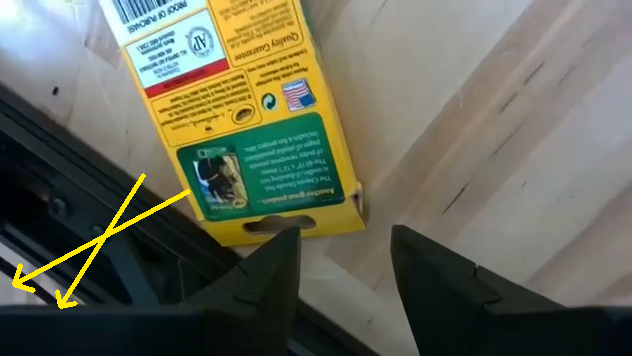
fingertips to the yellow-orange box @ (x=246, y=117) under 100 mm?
yes
